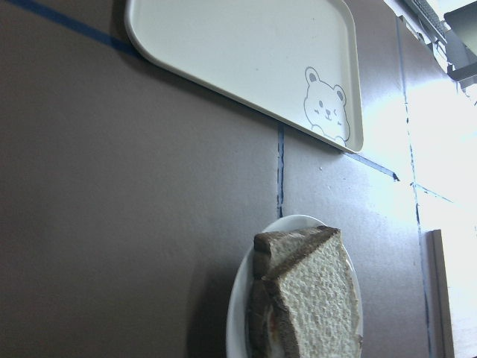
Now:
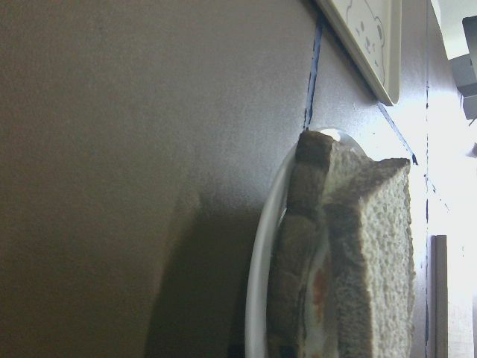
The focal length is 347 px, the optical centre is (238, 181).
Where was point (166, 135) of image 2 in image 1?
[190, 256]
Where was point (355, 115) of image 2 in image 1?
[323, 175]
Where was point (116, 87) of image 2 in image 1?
[163, 245]
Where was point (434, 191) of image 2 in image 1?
[425, 192]
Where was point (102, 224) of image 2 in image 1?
[168, 313]
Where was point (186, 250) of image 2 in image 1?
[211, 312]
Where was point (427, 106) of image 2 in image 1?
[408, 120]
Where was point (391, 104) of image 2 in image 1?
[355, 152]
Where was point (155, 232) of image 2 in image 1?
[193, 308]
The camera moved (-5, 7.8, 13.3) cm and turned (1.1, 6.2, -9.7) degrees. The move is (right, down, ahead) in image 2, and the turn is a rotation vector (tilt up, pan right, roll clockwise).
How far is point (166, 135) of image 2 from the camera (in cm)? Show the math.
Match in image 1: (190, 256)
Lens distortion: small
Corrected for the turn = (190, 256) rotated by (-1.1, -6.2, 9.7) degrees = (138, 252)
Shift in y = 252 - 135 = 117 px
Pixels from centre = 252 - 181 = 71 px
Depth = (focal length * move down - pixels from centre * move ahead) / shift = (347 * 7.8 - 71 * 13.3) / 117 = (2706.6 - 944.3) / 117 = 1762.3 / 117 = 15.1 cm
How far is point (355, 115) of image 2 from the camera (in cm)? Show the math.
Match in image 1: (323, 175)
Lens distortion: small
Corrected for the turn = (323, 175) rotated by (-1.1, -6.2, 9.7) degrees = (284, 193)
Shift in y = 193 - 115 = 78 px
Pixels from centre = 193 - 181 = 12 px
Depth = (focal length * move down - pixels from centre * move ahead) / shift = (347 * 7.8 - 12 * 13.3) / 78 = (2706.6 - 159.6) / 78 = 2547 / 78 = 32.7 cm
